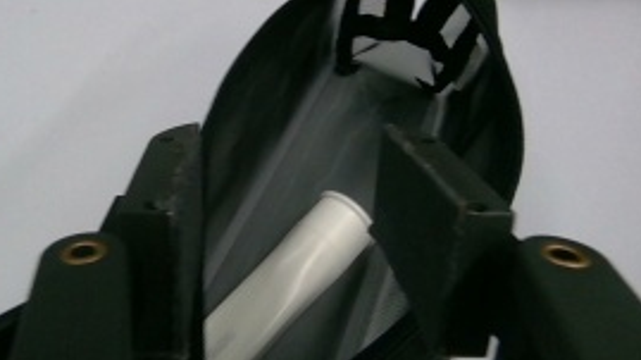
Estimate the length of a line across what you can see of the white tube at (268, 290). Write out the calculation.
Real size ≈ 2.1 cm
Endpoints: (251, 274), (296, 317)
Size in the image = √((296 − 251)² + (317 − 274)²) = 62 px
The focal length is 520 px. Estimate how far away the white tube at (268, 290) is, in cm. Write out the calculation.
Depth = focal length × real size / size in the image = 520 × 2.1 / 62 = 17.6 cm
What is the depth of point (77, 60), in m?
0.262
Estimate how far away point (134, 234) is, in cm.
7.2
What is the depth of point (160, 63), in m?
0.264
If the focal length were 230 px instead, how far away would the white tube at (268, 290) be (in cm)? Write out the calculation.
Depth = focal length × real size / size in the image = 230 × 2.1 / 62 = 7.8 cm
